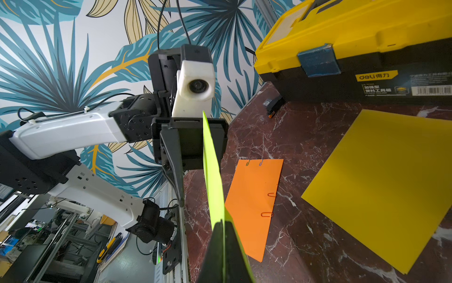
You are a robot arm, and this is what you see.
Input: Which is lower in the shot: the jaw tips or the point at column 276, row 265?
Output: The point at column 276, row 265 is lower in the shot.
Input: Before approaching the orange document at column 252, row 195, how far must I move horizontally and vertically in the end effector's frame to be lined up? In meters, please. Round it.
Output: Move 0.07 m to the right and 0.21 m down.
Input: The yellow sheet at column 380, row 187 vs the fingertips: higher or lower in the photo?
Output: In the photo, the yellow sheet at column 380, row 187 appears higher than the fingertips.
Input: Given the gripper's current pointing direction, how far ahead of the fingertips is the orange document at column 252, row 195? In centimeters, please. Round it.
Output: Estimated 24 cm.
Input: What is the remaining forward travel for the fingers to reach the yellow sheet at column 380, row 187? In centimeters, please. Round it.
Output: 13 cm ahead.
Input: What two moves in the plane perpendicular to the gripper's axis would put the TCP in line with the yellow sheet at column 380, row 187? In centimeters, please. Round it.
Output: Aligning the claw with the yellow sheet at column 380, row 187 in the gripper frame takes 24 cm to the right and 8 cm down.
